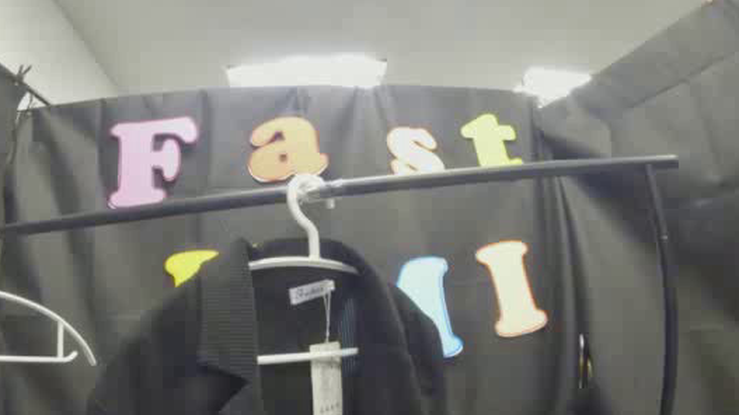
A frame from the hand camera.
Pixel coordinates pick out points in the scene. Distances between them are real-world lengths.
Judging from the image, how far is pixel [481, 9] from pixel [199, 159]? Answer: ~213 cm
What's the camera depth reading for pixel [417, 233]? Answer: ~123 cm
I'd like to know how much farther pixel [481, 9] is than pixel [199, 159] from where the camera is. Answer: ~121 cm
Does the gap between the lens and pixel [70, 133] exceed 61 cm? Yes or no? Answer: Yes
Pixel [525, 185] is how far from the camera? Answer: ~129 cm
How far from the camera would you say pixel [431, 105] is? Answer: ~148 cm
